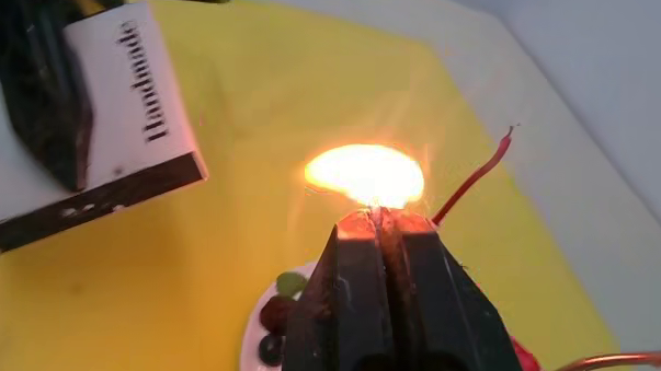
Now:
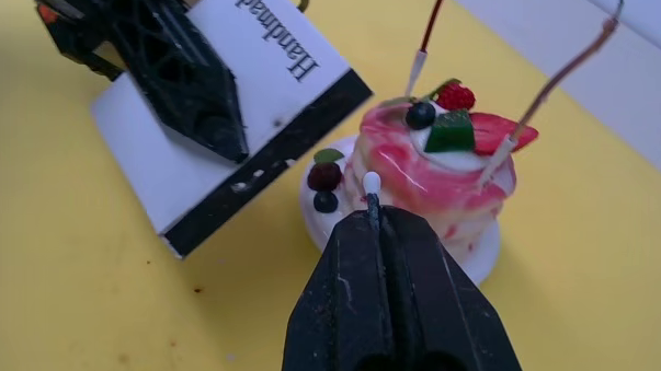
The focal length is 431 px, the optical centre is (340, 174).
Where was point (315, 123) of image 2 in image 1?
moved
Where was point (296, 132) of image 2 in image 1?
moved
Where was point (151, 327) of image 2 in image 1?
out of view
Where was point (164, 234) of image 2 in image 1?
moved
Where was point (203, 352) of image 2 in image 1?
out of view
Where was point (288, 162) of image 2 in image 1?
moved
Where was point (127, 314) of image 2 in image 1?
out of view
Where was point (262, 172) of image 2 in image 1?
moved
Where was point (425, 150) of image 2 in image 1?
hidden
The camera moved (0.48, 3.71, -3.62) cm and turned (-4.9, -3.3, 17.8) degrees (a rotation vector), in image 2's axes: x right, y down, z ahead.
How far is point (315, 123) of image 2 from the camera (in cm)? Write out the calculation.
Match in image 1: it moved, so can't triangulate
Depth: about 13.9 cm
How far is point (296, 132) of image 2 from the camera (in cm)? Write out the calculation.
Match in image 1: it moved, so can't triangulate
Depth: about 13.9 cm
